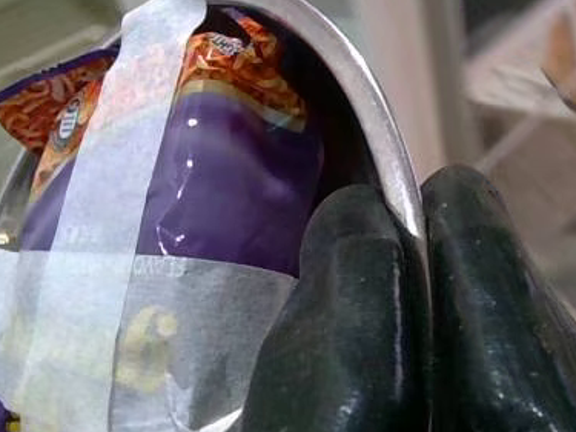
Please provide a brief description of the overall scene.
A shiny purple and orange packet, crossed by whitish translucent strips, sits inside a rounded metal container. Two dark gripper fingers are positioned on either side of the container's rim. The background is blurred and mostly pale and brownish.
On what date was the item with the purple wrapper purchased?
The photo does not show when the item was purchased, so I cannot tell.
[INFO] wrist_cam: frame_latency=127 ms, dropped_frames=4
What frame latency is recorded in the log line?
The recorded frame latency is 127 ms.
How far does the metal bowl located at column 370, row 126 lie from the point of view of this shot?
Depth: 10.1 centimetres.
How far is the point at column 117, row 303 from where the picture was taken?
Roughly 11.7 centimetres.
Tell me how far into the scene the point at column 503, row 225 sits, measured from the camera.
Roughly 7.4 centimetres from the viewpoint.
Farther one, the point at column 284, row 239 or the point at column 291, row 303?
The point at column 284, row 239 lies farther out.
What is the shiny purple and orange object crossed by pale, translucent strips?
It appears to be a snack packet.
